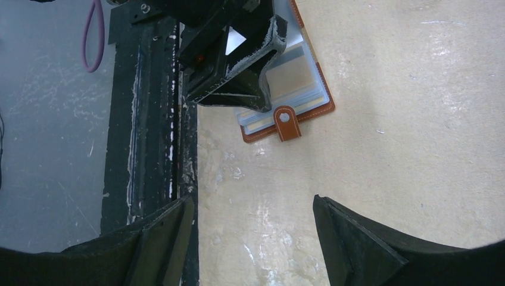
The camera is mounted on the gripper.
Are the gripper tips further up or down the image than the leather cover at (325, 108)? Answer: down
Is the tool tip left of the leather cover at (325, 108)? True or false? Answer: true
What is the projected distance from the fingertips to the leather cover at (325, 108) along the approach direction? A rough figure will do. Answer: about 5 inches
